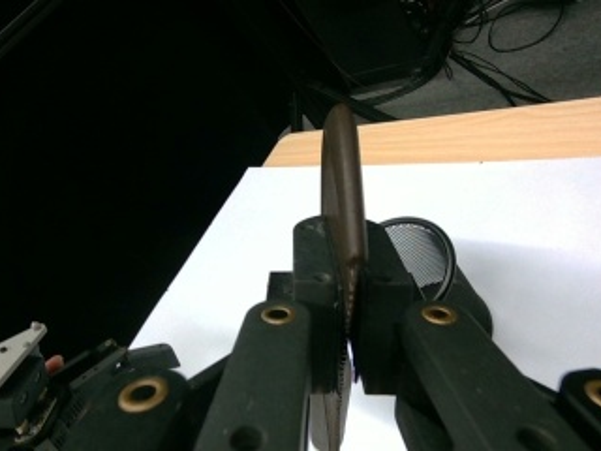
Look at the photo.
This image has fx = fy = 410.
farther from viewpoint pixel [68, 237] vs the cup @ [419, 247]	pixel [68, 237]
camera range to pixel [354, 108]	1563 millimetres
distant one of pixel [301, 331], pixel [369, 100]	pixel [369, 100]
range pixel [541, 57] to the cup @ [419, 247]	1419 millimetres
spatial distance pixel [318, 290] to pixel [49, 297]	1295 millimetres
distance camera to pixel [318, 290]	80 millimetres
pixel [541, 57] z distance from camera	1363 millimetres
Euclidean pixel [301, 331]–pixel [369, 100]	1833 millimetres
